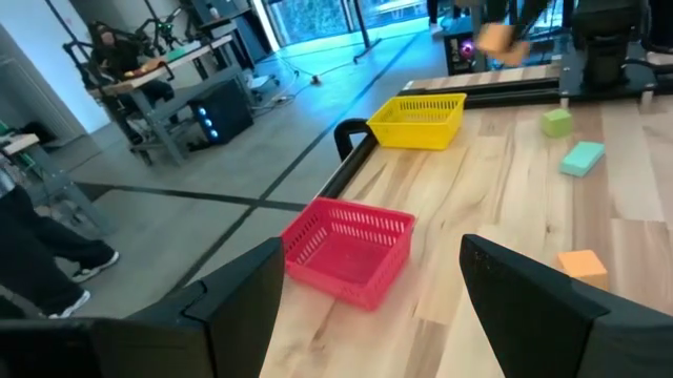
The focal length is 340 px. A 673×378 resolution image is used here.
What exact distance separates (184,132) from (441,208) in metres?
3.56

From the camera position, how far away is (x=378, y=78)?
11.264 ft

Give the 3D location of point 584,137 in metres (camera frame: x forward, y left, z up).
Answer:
(0.498, -0.361, 0.082)

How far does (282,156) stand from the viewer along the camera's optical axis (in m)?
2.69

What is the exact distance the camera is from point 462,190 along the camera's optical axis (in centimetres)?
48.6

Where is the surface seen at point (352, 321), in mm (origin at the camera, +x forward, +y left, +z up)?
(367, -14, -140)

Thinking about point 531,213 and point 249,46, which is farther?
point 249,46

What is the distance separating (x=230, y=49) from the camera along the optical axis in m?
3.74

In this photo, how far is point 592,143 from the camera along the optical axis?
45.9 centimetres

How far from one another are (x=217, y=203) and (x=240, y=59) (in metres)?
2.64

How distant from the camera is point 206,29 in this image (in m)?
3.63

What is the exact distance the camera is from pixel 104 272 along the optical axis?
211.7cm

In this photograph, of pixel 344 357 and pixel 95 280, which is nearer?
pixel 344 357

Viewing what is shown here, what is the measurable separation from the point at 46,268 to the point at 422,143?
205.4 centimetres

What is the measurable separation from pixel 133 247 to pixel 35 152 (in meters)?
0.89

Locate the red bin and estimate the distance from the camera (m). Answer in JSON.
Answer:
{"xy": [349, 250], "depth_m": 0.454}

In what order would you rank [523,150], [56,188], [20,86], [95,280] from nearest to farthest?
1. [523,150]
2. [95,280]
3. [56,188]
4. [20,86]

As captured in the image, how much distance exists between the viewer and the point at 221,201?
7.923 feet
